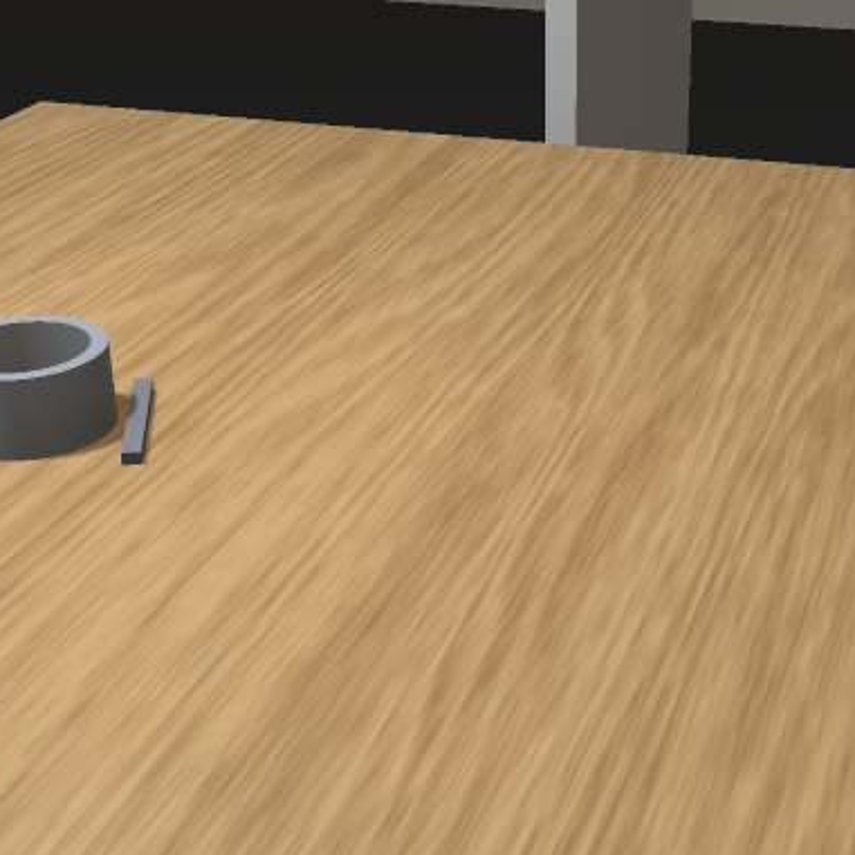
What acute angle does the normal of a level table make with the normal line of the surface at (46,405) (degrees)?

Approx. 90°

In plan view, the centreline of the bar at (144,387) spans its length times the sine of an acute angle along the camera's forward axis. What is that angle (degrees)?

Approx. 86°

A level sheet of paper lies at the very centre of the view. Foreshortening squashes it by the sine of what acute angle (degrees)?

Approx. 25°

